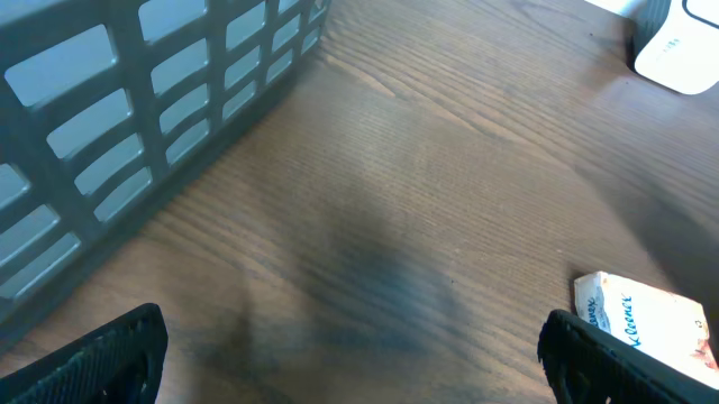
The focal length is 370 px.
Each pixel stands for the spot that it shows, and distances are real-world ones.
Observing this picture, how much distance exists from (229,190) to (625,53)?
0.48 m

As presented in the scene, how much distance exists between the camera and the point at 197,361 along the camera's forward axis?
0.17 metres

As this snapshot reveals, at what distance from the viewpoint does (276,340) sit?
0.18m

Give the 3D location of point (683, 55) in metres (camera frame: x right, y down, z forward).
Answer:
(0.340, -0.156, 0.383)

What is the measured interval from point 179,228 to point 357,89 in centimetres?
16.7

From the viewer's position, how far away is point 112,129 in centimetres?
11.8

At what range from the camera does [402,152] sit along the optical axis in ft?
0.86

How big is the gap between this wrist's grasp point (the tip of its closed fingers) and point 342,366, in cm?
9.6

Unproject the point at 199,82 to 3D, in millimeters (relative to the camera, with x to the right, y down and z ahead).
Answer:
(-67, -50, 150)

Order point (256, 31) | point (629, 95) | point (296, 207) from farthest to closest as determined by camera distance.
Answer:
point (629, 95) → point (296, 207) → point (256, 31)

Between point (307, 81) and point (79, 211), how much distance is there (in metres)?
0.19

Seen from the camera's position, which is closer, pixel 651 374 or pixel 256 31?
pixel 651 374

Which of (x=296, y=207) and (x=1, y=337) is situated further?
(x=296, y=207)

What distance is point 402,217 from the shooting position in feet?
0.76

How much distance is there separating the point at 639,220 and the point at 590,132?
91 mm

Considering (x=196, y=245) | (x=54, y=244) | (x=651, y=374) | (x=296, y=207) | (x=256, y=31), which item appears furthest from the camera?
(x=296, y=207)

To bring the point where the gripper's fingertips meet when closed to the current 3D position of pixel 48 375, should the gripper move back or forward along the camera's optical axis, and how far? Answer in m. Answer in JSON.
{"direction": "back", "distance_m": 0.038}

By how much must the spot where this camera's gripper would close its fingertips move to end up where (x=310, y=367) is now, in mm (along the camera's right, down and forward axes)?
(-24, 46, 80)

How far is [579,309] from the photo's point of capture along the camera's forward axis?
225 mm

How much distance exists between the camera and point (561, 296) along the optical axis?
0.757 ft

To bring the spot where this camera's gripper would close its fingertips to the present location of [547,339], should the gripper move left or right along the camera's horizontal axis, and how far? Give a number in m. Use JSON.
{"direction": "right", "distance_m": 0.047}

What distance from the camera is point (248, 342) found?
0.17 metres

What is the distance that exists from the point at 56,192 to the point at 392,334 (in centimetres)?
15.5

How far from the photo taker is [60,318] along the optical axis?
16.0cm

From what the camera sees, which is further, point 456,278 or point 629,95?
point 629,95

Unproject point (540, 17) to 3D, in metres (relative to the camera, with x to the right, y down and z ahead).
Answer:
(0.212, -0.220, 0.429)

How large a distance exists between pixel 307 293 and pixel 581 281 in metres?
0.17
